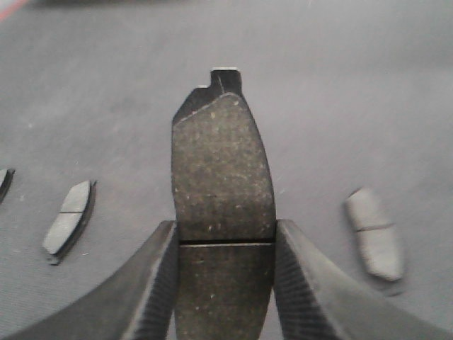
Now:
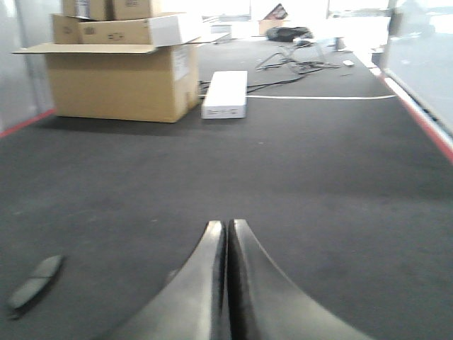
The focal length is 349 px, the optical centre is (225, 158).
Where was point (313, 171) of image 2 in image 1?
[387, 35]
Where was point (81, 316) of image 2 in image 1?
[126, 257]
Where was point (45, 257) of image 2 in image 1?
[73, 182]
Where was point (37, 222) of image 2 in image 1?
[55, 137]
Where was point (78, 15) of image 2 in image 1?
out of view
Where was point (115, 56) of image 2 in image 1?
out of view
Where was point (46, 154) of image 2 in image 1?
[48, 43]
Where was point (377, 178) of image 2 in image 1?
out of view
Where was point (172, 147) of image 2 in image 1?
[196, 18]
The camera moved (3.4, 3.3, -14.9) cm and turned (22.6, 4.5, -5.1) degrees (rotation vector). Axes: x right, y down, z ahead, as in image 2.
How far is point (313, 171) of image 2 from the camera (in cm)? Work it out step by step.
In image 1: (387, 35)
Lens distortion: small
Corrected for the turn = (387, 35) rotated by (-22.6, -4.5, 5.1) degrees = (351, 191)
Parallax in x = 351 - 313 = 38 px
Pixels from centre = 351 - 225 = 126 px
Depth = (focal length * move right - pixels from centre * move ahead) / parallax = (349 * 3.4 - 126 * (-14.9)) / 38 = (1186.6 - (-1877.4)) / 38 = 3064 / 38 = 80.6 cm
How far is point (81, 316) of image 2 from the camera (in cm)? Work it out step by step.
In image 1: (126, 257)
Lens distortion: small
Corrected for the turn = (126, 257) rotated by (-22.6, -4.5, 5.1) degrees = (51, 427)
Parallax in y = 427 - 316 = 111 px
Pixels from centre = 427 - 158 = 269 px
Depth = (focal length * move down - pixels from centre * move ahead) / parallax = (349 * 3.3 - 269 * (-14.9)) / 111 = (1151.7 - (-4008.1)) / 111 = 5159.8 / 111 = 46.5 cm
